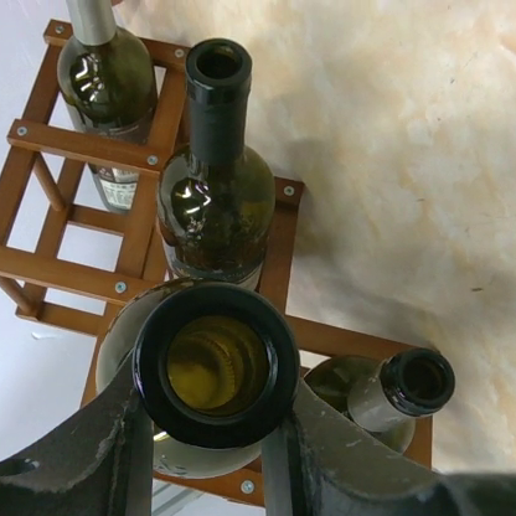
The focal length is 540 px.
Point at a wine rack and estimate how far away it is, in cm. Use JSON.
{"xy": [27, 272], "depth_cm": 37.2}
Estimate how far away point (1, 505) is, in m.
0.037
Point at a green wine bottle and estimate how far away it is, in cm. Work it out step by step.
Location: (217, 179)
Edges: (175, 153), (270, 169)
Size in the image = √((270 − 175)² + (169 − 153)²) = 96 px
Physical size ≈ 5.6 cm
Distance from the camera = focal length × physical size / size in the image = 540 × 5.6 / 96 = 31.5 cm
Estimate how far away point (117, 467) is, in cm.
7.4
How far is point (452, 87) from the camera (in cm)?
22.7
